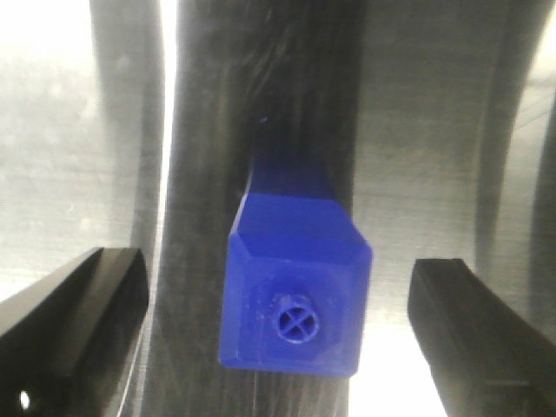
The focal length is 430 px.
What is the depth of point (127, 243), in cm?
20.4
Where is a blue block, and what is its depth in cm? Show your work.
Pixel: (298, 267)
Endpoints: (226, 278), (367, 291)
Span in pixels = √((367 − 226)² + (291 − 278)²) = 142 px
Real span ≈ 4.4 cm
Depth = focal length × real span / span in pixels = 430 × 4.4 / 142 = 13.3 cm
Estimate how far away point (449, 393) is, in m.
0.089
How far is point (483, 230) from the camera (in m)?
0.201
